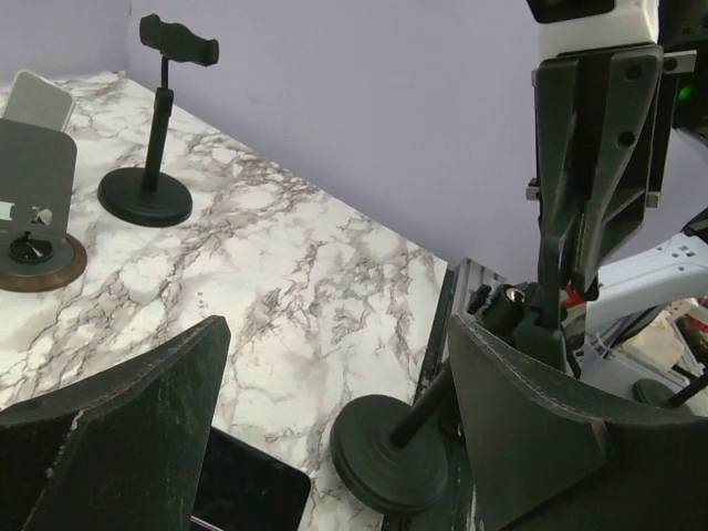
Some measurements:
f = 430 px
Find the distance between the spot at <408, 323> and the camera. around 61.2cm
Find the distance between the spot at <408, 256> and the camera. around 75.2cm
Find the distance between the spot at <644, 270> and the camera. around 47.1cm
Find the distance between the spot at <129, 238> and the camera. around 50.4cm
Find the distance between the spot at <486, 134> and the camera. around 69.8cm
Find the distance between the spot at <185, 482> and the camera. around 11.0cm
